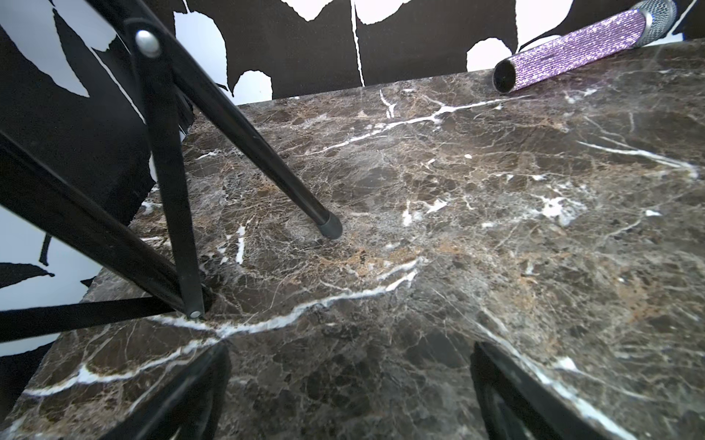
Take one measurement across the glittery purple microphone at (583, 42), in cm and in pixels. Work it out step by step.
Actual span ≈ 4.2 cm
Endpoints: (578, 29), (592, 62)
Span in the image = √((592 − 578)² + (62 − 29)²) = 36 px
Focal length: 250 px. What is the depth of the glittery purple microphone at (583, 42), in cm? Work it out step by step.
Depth = focal length × actual span / span in the image = 250 × 4.2 / 36 = 29.2 cm
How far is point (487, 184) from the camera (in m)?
0.22
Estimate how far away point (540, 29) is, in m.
0.34
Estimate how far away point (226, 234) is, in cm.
22.6
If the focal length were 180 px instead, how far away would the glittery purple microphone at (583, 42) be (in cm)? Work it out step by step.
Depth = focal length × actual span / span in the image = 180 × 4.2 / 36 = 21.0 cm
